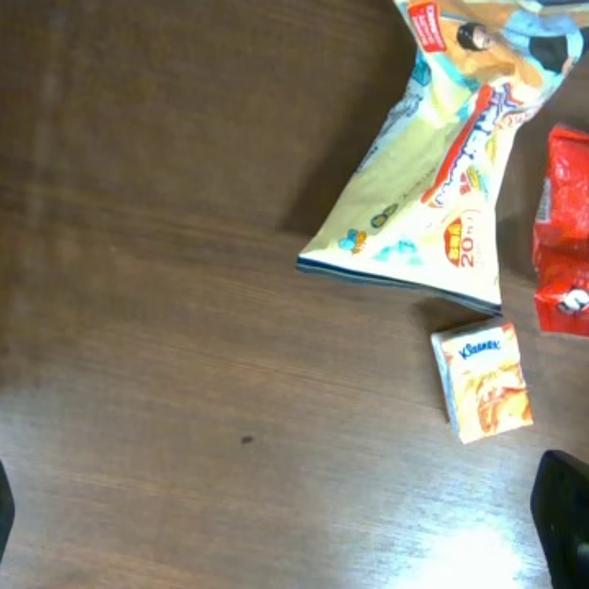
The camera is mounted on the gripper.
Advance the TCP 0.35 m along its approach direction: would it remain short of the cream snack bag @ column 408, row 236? No
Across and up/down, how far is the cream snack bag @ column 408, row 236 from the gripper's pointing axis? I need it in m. 0.08 m to the right, then 0.04 m down
